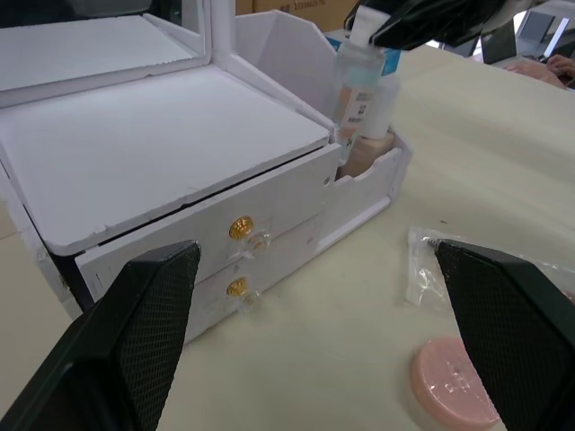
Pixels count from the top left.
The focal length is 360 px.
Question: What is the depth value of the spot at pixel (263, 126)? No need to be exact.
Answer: about 21 centimetres

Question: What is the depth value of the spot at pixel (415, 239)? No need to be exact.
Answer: about 32 centimetres

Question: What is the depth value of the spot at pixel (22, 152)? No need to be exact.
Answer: about 18 centimetres

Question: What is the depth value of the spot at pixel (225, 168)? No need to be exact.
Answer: about 18 centimetres

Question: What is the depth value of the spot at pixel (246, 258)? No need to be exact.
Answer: about 21 centimetres

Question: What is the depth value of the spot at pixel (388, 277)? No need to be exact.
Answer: about 29 centimetres

